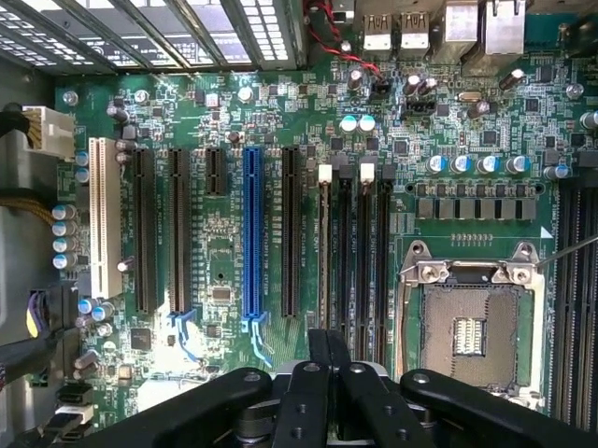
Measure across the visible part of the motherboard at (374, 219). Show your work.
Real span: about 26.9 cm
Opposite edges: (58, 230), (558, 214)
Span in pixels = sqrt((558 - 58)^2 + (230 - 214)^2) = 500 px
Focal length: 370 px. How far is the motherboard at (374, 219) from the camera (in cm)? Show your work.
Distance from the camera = focal length * real span / span in pixels = 370 * 26.9 / 500 = 19.9 cm
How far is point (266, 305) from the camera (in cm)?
20.4
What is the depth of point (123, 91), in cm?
20.4
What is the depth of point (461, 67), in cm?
19.0
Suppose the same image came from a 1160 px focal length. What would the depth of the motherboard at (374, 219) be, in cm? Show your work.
Distance from the camera = focal length * real span / span in pixels = 1160 * 26.9 / 500 = 62.4 cm
